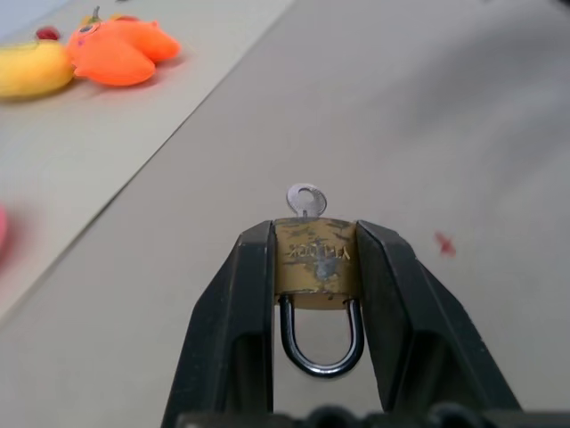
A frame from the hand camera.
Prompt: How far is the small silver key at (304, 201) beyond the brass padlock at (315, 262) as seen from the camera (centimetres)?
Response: approx. 2.5 cm

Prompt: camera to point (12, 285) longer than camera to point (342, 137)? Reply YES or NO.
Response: NO

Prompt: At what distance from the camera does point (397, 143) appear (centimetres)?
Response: approx. 24.9 cm

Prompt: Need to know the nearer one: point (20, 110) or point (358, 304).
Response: point (358, 304)

